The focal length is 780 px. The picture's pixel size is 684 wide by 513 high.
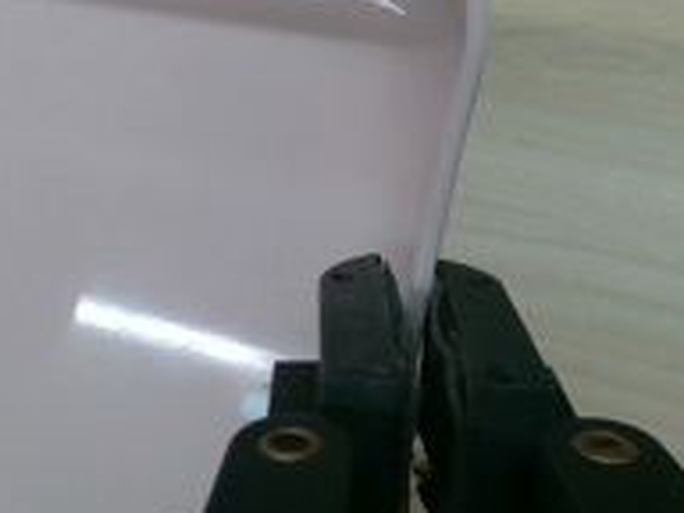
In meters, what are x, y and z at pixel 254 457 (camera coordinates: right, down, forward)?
(-0.008, 0.018, 0.069)

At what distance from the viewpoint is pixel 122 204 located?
18.3cm

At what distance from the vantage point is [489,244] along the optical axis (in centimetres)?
24.4

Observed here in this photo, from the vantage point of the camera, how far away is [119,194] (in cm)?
18.4

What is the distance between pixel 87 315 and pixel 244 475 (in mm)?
128

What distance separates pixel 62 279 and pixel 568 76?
0.17 metres

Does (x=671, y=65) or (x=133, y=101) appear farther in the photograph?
(x=671, y=65)

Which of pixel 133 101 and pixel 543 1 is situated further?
pixel 543 1

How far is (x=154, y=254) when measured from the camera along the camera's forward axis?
18.0 cm

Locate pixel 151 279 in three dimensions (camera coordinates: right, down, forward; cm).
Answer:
(-4.4, 0.5, 17.9)

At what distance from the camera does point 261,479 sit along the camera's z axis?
0.218 feet

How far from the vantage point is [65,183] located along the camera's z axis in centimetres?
18.7

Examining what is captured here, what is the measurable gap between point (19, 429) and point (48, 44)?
95mm

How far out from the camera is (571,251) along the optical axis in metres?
0.24

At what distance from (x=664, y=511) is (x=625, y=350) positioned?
0.17 m

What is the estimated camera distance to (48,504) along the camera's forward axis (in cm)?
18.5

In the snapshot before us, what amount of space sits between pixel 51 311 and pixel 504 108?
15.4cm

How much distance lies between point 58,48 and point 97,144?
0.03 meters

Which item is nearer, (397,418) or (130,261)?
(397,418)

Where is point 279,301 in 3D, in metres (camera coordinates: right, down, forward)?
(-0.014, 0.010, 0.169)

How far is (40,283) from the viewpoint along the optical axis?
0.19 metres

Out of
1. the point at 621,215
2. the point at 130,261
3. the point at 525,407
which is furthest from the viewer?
the point at 621,215

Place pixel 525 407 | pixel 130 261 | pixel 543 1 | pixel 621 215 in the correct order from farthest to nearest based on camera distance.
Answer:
pixel 543 1 > pixel 621 215 > pixel 130 261 > pixel 525 407
